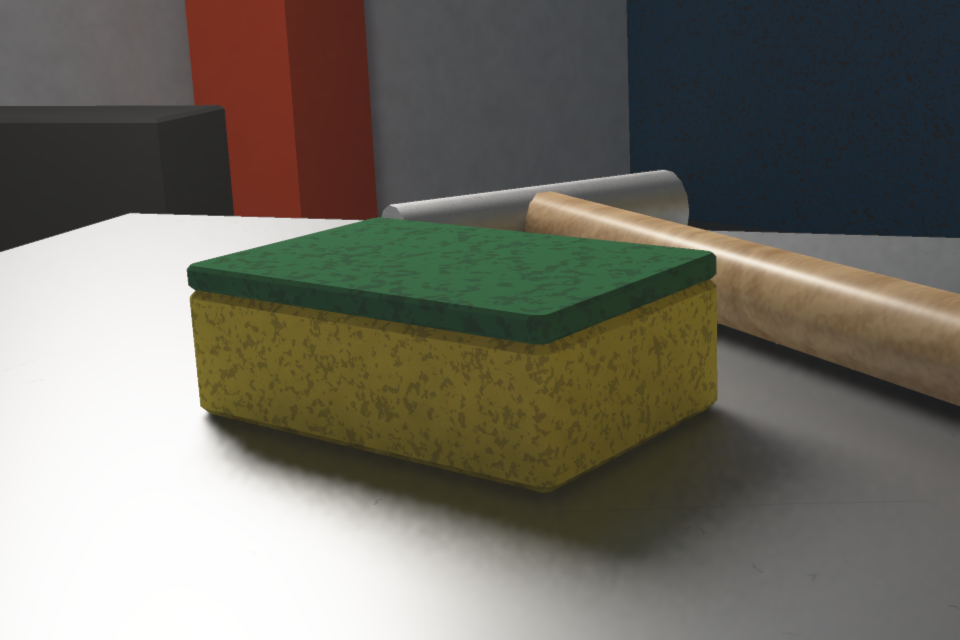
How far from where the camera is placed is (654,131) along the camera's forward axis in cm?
422.0

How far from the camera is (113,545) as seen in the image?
0.277m

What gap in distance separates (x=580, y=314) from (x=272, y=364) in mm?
82

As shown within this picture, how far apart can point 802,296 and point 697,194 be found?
3849 mm

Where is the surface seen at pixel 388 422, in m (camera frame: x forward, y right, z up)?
(0.314, -0.020, -0.022)

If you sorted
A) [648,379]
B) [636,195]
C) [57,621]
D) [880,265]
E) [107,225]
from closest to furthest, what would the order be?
[57,621]
[648,379]
[880,265]
[636,195]
[107,225]

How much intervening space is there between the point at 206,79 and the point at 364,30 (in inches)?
16.42

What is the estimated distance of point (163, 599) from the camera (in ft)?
0.829

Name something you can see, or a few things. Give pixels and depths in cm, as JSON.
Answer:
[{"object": "sponge", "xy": [460, 344], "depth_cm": 29.6}]

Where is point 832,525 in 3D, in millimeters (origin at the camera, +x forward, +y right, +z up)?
(270, 66, -39)

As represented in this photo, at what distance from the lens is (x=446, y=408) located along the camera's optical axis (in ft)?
0.992

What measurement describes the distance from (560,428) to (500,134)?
364.9 centimetres

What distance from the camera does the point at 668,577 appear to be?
9.91 inches

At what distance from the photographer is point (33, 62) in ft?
9.568

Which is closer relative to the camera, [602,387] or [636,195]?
[602,387]

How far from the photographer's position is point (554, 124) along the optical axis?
4049mm

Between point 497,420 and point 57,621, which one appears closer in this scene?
point 57,621

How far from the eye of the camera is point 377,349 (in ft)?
1.022
